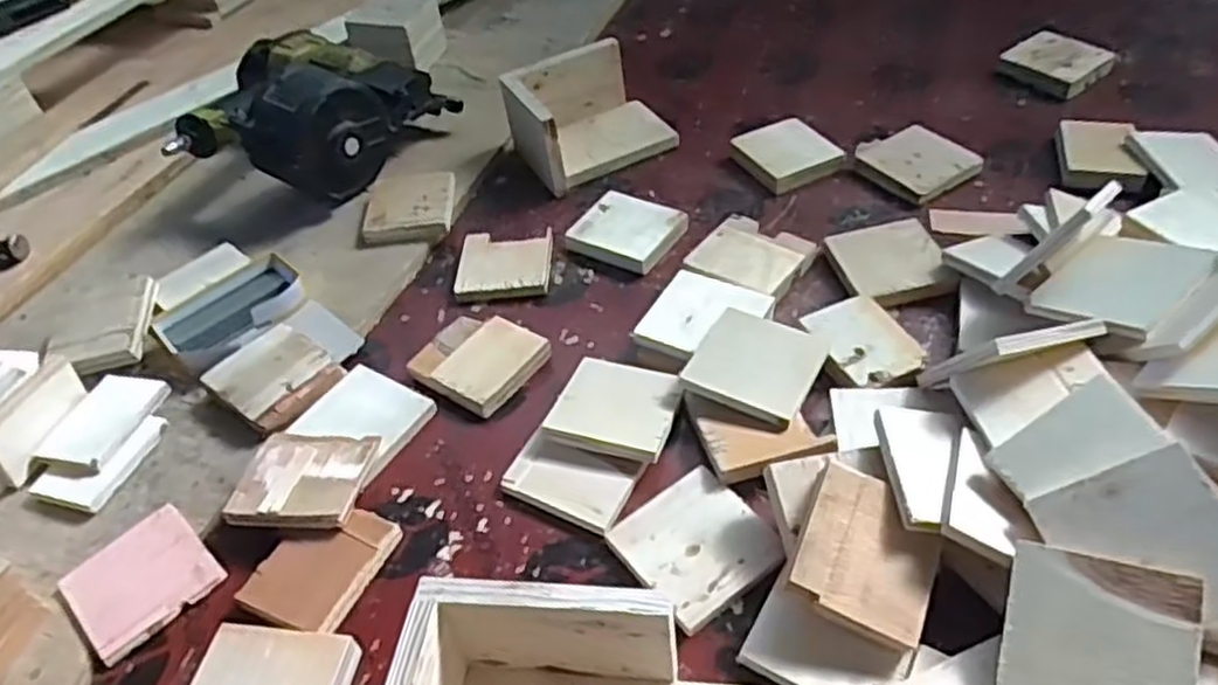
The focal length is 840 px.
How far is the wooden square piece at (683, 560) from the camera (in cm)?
57.2
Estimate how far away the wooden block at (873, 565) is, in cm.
51.0
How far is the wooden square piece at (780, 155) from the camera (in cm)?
88.0
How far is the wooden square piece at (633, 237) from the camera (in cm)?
81.6
